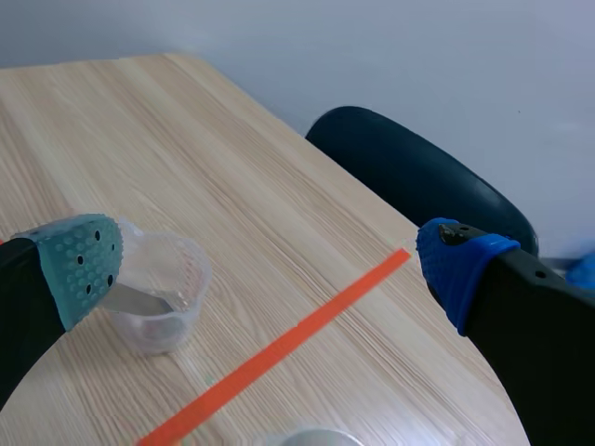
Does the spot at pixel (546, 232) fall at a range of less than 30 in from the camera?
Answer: no
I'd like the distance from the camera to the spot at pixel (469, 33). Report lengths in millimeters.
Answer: 853 mm
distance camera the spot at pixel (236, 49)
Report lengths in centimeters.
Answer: 81.1 cm
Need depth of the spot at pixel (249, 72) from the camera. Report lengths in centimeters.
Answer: 84.9 cm
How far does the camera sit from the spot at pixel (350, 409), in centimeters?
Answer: 34.8 cm
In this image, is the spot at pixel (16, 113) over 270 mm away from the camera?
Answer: yes
